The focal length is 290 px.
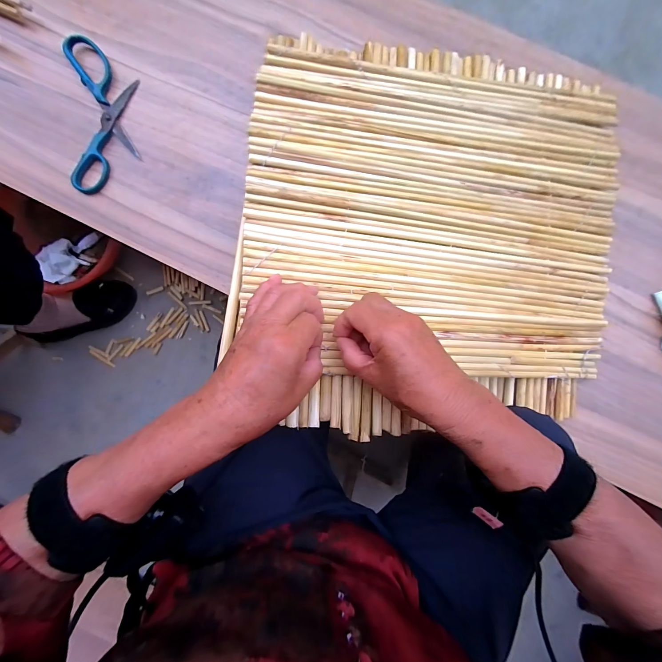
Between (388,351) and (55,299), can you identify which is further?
(55,299)

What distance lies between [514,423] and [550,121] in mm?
385

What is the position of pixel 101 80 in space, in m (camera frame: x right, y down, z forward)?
(-0.313, -0.342, 0.400)

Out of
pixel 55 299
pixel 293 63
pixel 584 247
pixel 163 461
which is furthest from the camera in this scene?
pixel 55 299

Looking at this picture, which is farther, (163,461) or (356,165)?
(356,165)

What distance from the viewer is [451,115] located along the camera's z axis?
0.342 meters

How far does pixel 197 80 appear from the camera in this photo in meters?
0.406

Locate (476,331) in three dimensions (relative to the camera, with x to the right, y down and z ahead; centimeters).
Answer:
(16.4, 0.1, 33.0)

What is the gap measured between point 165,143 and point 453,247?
1.350 feet

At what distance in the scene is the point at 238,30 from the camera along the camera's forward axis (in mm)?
398

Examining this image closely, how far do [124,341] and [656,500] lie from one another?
961mm

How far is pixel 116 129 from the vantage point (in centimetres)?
40.5

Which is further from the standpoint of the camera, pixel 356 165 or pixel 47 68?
pixel 47 68

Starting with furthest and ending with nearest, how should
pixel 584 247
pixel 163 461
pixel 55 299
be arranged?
pixel 55 299 → pixel 584 247 → pixel 163 461

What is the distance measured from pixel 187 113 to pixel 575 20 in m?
0.847

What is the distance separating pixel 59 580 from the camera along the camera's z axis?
175 mm

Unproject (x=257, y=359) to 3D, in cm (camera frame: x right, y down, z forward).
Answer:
(-5.2, 2.0, 20.5)

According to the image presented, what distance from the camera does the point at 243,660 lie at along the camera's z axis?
6.08 inches

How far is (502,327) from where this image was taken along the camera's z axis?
0.341 metres

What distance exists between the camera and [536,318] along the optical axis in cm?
35.0

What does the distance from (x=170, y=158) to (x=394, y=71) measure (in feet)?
1.011

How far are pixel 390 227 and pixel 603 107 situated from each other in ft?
1.095

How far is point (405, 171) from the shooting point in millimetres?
332
